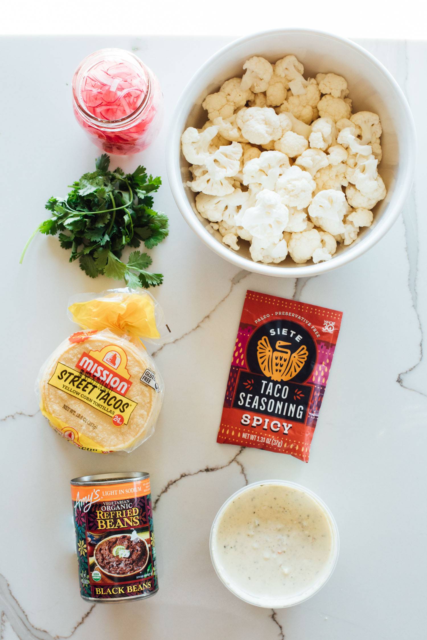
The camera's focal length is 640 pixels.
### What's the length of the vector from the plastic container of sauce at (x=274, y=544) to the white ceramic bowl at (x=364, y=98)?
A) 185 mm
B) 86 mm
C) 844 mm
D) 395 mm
D

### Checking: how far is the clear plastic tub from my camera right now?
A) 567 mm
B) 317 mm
A

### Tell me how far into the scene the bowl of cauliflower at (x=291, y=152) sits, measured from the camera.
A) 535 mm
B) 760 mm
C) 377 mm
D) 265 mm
A

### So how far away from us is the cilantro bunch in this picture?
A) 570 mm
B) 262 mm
A

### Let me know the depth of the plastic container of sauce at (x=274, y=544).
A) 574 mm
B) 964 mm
A

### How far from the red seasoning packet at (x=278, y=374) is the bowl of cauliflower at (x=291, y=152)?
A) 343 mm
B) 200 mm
B

